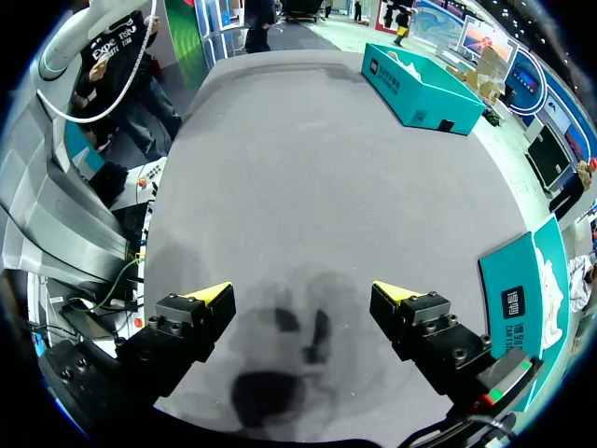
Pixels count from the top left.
How much distance separates the camera from the spot at pixel 345,216?

around 0.315 m

How much distance separates the camera from the spot at pixel 326,74?

around 0.573 m

How much distance separates the camera from the spot at pixel 453,110?

around 0.367 m

